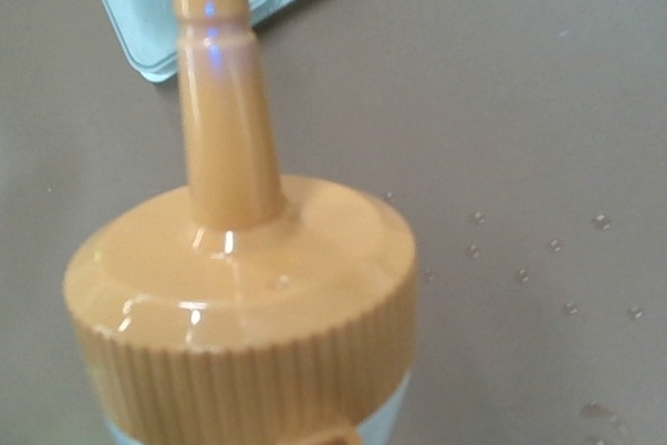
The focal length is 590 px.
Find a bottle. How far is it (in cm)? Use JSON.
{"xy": [244, 303], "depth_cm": 8.3}
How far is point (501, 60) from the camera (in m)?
0.416
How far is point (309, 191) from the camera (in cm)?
10.7
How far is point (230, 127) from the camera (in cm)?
8.7
